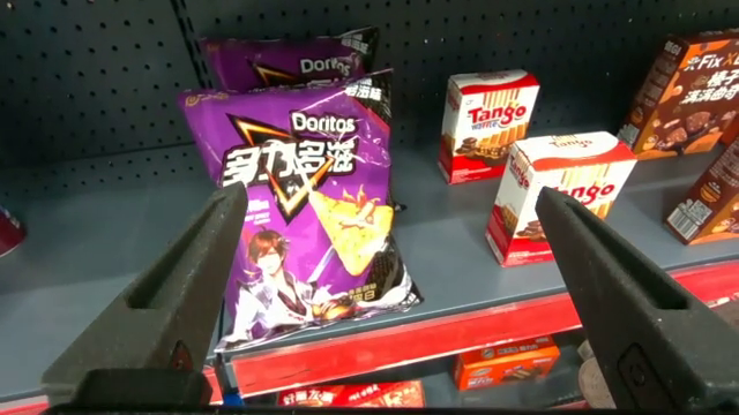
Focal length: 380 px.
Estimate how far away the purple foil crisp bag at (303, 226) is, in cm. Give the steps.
True span ≈ 21.8 cm
Opposite edges: (285, 88), (317, 326)
Span in the image = sqrt((317 - 285)^2 + (326 - 88)^2) = 240 px
Distance from the camera = focal length * true span / span in the image = 380 * 21.8 / 240 = 34.5 cm
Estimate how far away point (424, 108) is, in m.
0.551
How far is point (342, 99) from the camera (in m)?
0.345
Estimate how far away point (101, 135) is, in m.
0.492
